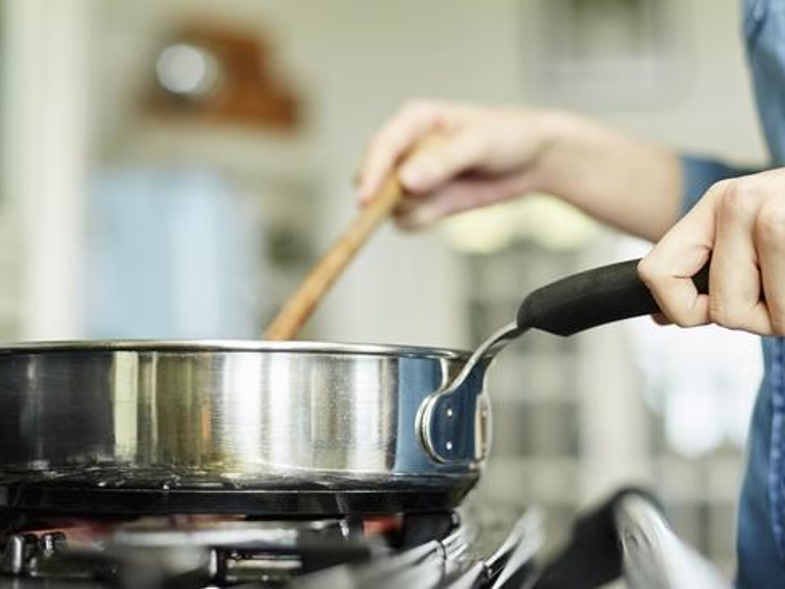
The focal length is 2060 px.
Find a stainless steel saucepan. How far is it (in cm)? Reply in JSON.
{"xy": [288, 411], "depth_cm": 89.0}
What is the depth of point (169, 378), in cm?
89.7
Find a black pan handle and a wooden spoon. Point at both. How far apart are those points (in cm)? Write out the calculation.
Black pan handle: pixel (637, 300), depth ~ 86.5 cm
Wooden spoon: pixel (335, 263), depth ~ 118.2 cm
Offset across the image ~ 14.8 cm
Depth offset = 118.2 - 86.5 = 31.7 cm
Distance = sqrt(offset across the image**2 + depth offset**2) = sqrt(14.8**2 + 31.7**2) = 35.0 cm
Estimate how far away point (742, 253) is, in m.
0.818
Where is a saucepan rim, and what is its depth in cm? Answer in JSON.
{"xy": [214, 350], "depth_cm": 88.8}
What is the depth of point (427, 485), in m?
0.929
